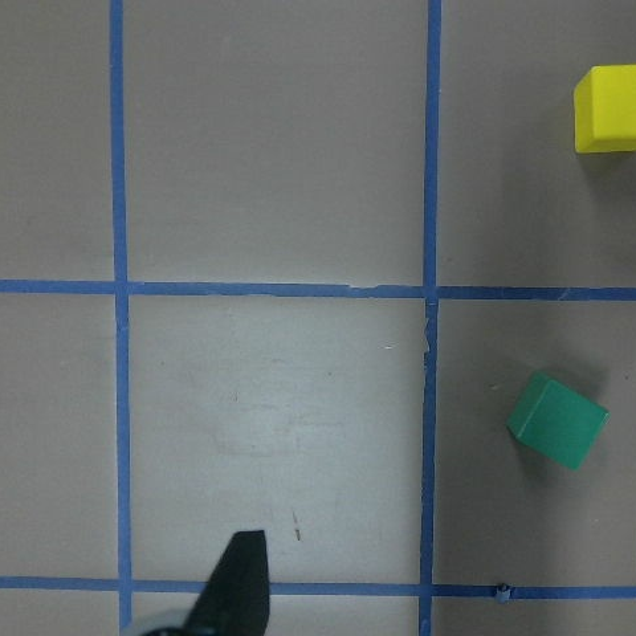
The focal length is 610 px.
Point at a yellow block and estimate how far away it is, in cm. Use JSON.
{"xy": [620, 100], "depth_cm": 41.6}
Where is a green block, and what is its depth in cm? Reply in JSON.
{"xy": [553, 420], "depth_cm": 42.9}
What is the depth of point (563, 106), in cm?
46.4
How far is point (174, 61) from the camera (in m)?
0.46
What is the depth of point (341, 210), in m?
0.47
